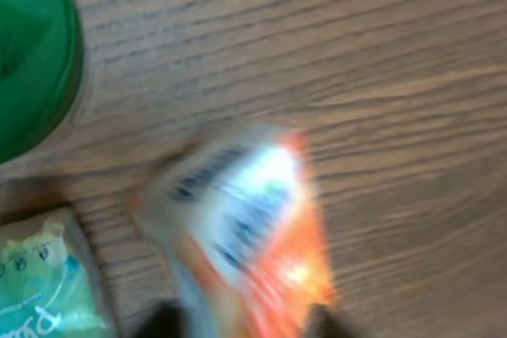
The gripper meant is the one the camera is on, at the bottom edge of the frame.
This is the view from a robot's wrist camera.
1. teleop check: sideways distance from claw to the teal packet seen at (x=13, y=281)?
Left: 79 mm.
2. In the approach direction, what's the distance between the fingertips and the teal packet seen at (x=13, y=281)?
About 39 mm.
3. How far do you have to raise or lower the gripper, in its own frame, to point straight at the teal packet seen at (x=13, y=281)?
Down: 21 mm.
